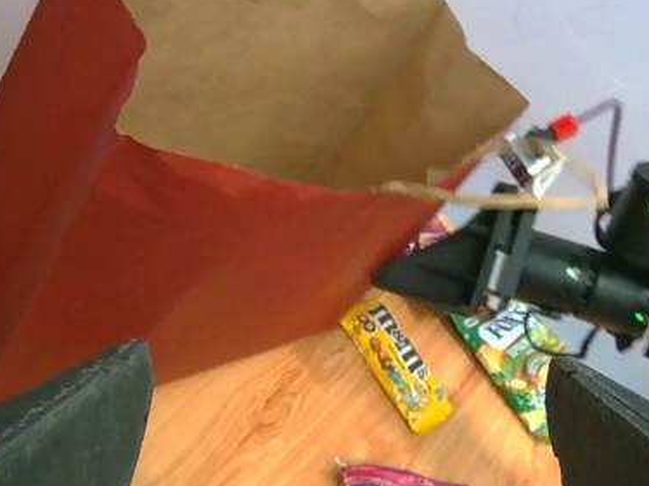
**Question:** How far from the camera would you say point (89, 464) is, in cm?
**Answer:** 11.5 centimetres

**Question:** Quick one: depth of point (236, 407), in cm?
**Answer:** 50.7 centimetres

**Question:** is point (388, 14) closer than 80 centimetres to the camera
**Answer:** yes

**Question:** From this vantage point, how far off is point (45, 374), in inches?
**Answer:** 14.5 inches

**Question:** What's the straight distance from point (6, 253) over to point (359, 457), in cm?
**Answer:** 32.5 centimetres

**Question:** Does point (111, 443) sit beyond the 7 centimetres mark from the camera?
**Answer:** yes

